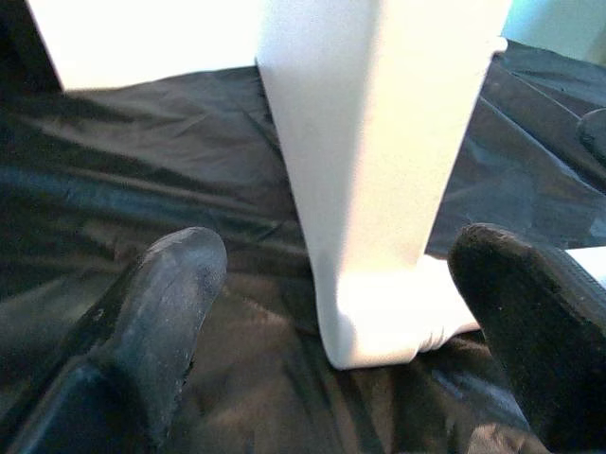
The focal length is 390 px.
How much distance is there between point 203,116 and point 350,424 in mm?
313

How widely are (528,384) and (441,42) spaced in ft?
0.296

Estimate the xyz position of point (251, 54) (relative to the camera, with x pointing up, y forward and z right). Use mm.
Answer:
(209, 471, -68)

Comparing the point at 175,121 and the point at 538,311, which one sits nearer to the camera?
the point at 538,311

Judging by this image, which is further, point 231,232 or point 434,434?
point 231,232

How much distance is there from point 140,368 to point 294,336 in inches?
5.77

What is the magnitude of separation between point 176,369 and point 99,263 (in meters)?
0.185

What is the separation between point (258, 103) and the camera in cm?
40.6

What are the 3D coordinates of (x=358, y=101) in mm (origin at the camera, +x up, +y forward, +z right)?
(40, 125, 16)

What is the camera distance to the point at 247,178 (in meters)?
0.308

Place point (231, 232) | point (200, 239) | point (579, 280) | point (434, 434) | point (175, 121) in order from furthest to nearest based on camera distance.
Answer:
point (175, 121) > point (231, 232) > point (434, 434) > point (200, 239) > point (579, 280)

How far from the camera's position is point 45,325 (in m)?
0.194

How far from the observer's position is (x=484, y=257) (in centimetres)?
8.8

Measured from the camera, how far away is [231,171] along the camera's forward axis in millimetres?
314

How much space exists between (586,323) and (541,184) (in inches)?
12.44

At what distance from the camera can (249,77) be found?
1.500 feet

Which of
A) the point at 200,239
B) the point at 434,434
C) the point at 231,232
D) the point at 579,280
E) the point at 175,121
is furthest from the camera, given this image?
the point at 175,121

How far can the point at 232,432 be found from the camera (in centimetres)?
16.3

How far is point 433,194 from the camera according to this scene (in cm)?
14.3

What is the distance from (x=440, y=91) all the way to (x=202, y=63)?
0.408 meters

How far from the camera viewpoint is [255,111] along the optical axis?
39.4 centimetres

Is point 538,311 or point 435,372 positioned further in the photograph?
point 435,372

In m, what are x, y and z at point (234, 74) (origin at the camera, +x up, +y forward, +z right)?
(0.182, 0.463, -0.088)
